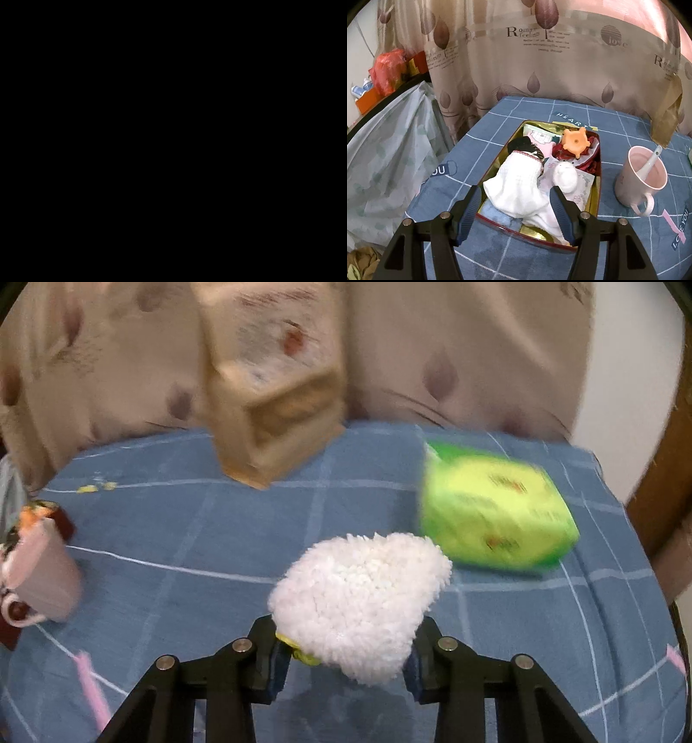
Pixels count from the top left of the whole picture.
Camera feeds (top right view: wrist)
What's the depth to the pink mug at (628,184) (m)? It's roughly 0.160 m from the lens.
What's the depth to the white sock at (517,186) (m)? It's roughly 0.166 m from the lens.
What's the depth to the blue checked tablecloth at (495,134) (m)? It's roughly 0.362 m from the lens.
What's the depth to the orange plastic toy at (576,141) (m)? It's roughly 0.230 m from the lens.
What's the depth to the spot at (523,183) (m)? It's roughly 0.166 m from the lens.
What's the depth to the spot at (514,35) (m)? It's roughly 0.389 m from the lens.
